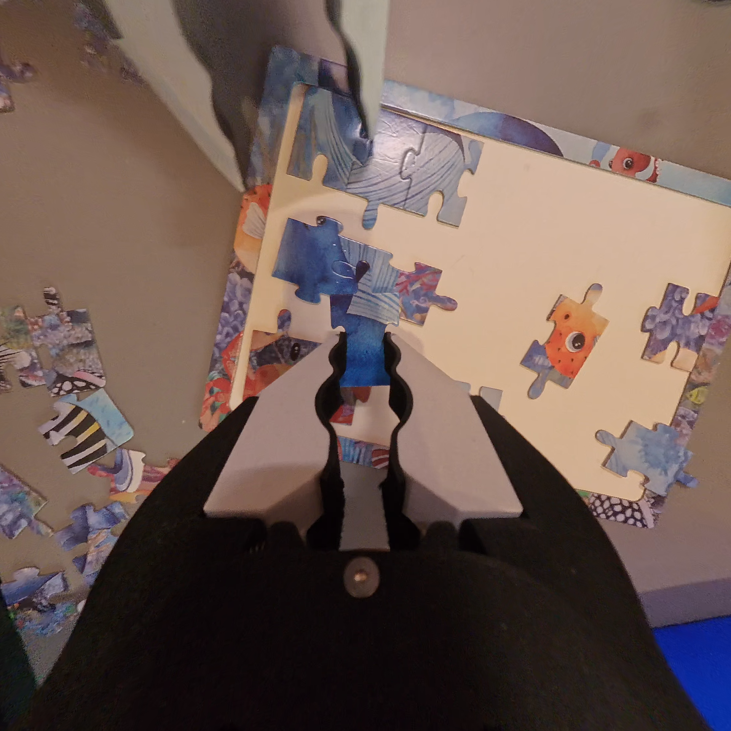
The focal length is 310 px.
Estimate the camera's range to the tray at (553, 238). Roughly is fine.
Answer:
18 centimeters
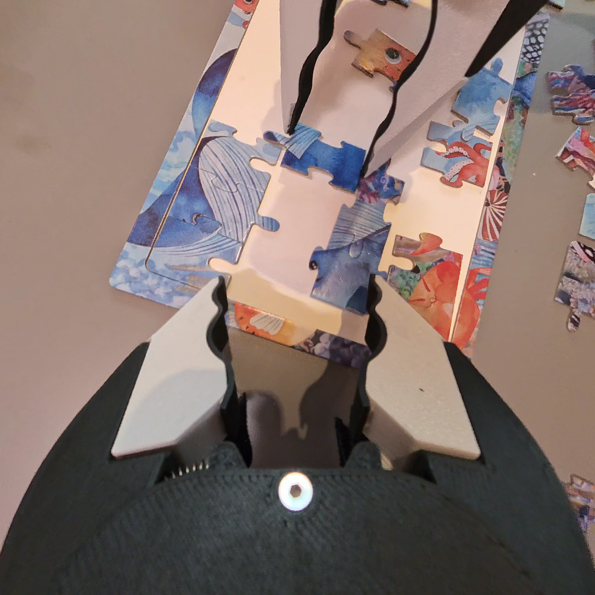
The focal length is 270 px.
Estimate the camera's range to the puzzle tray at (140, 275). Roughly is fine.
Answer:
15 centimeters
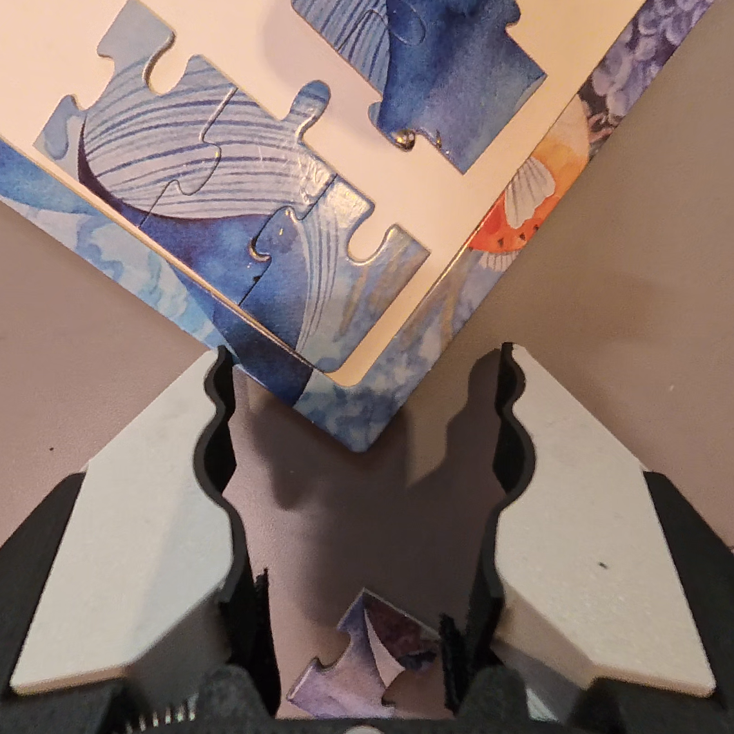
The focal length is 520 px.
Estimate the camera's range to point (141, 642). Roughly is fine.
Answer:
6 centimeters
